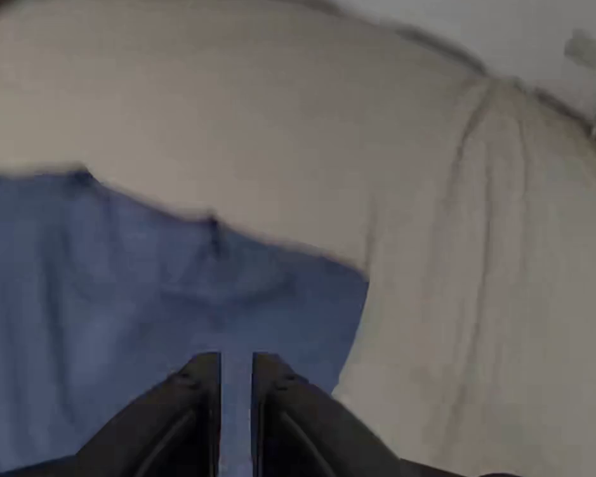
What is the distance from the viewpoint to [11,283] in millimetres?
229

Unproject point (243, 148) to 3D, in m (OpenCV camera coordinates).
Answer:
(-0.063, -0.106, 0.411)

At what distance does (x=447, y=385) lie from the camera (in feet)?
0.982

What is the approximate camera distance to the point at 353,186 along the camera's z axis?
0.425 m

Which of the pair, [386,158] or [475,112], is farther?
[475,112]

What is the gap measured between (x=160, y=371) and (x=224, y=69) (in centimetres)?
46.3

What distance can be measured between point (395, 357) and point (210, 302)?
16.6 centimetres

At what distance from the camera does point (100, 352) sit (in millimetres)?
228

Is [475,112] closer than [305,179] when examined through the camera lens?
No

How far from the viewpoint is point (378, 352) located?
300 millimetres

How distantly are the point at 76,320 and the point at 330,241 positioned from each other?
0.242m

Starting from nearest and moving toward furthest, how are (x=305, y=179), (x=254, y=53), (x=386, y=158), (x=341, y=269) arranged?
(x=341, y=269), (x=305, y=179), (x=386, y=158), (x=254, y=53)

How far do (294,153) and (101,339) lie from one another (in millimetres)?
302

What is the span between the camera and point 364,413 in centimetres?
26.4

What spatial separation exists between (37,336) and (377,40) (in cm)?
93.9

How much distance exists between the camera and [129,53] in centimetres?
48.8

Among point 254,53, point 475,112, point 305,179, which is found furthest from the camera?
point 475,112

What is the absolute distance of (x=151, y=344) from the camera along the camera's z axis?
24.6cm

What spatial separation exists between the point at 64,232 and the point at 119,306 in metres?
0.093

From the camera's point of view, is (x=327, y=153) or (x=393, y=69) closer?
(x=327, y=153)

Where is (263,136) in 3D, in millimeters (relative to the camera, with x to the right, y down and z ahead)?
(-41, -127, 436)

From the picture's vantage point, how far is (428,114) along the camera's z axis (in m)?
0.618

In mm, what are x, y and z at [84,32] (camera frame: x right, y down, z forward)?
(-385, -380, 508)
